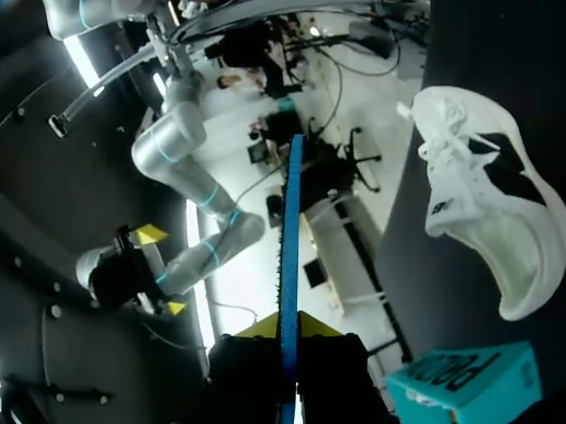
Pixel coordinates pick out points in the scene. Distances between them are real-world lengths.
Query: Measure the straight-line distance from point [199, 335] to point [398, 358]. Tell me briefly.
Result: The distance from point [199, 335] to point [398, 358] is 262.4cm.
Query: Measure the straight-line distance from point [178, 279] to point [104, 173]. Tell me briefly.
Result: The distance from point [178, 279] to point [104, 173] is 327.7cm.
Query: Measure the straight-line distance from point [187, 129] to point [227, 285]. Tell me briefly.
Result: The distance from point [187, 129] to point [227, 285] is 316.7cm.
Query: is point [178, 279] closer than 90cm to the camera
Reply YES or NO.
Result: YES
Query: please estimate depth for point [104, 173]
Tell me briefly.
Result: The camera sees point [104, 173] at a depth of 264.9cm.
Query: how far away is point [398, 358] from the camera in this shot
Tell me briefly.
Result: The distance between the lens and point [398, 358] is 226.8cm.
